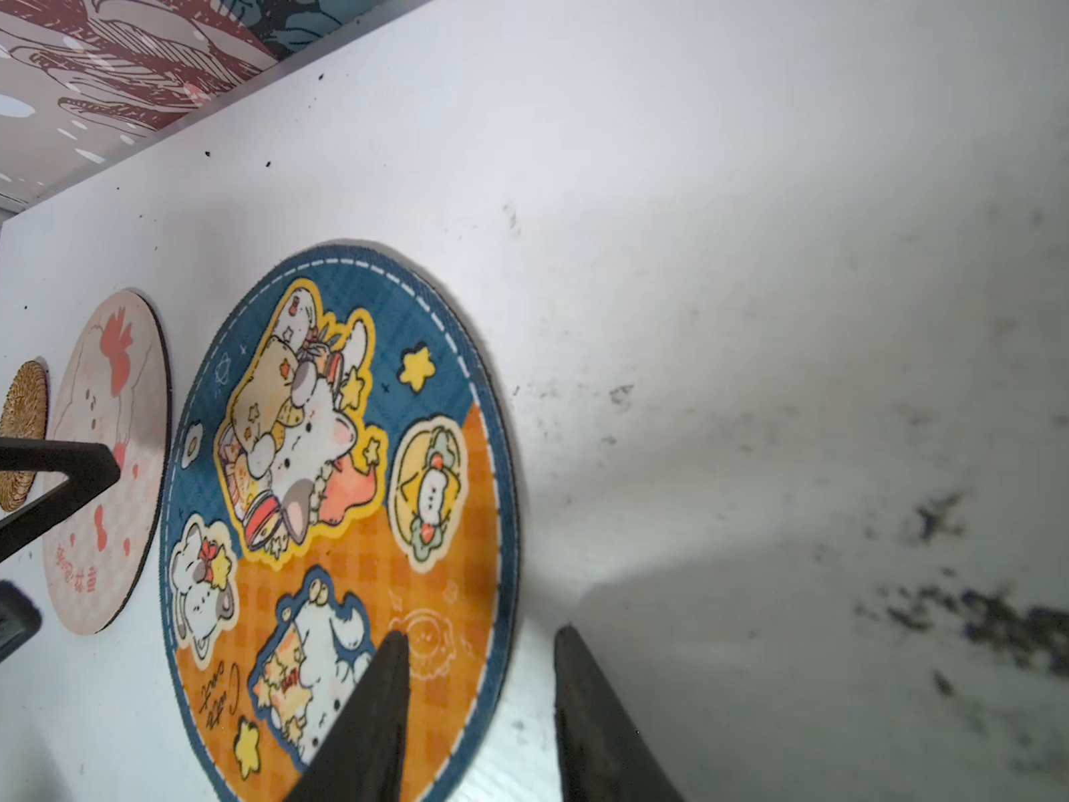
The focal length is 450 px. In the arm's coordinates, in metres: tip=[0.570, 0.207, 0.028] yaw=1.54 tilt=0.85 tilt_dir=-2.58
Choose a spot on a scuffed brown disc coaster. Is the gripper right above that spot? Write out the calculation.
Scuffed brown disc coaster: pixel (23, 422)
Spot straight below the gripper: (507, 640)
Error right in the picture ≈ -0.420 m
Error up in the picture ≈ 0.081 m
Picture right, in the arm's axes = (cos(yaw), sin(yaw)) = (cos(1.54), sin(1.54)) = (0.031, 1.000)
Picture up, in the arm's axes = (-sin(yaw), cos(yaw)) = (-1.000, 0.031)
Move = error right × picture right + error up × picture up = -0.420 × (0.031, 1.000) + 0.081 × (-1.000, 0.031) = (-0.094, -0.417) m
Goal = tip + move = (0.570, 0.207) + (-0.094, -0.417) = (0.476, -0.210) m
Length of the move = √((-0.094)² + (-0.417)²) = 0.427 m
Lined up (within 0.02 m)? 0.427 ≥ 0.02, so no
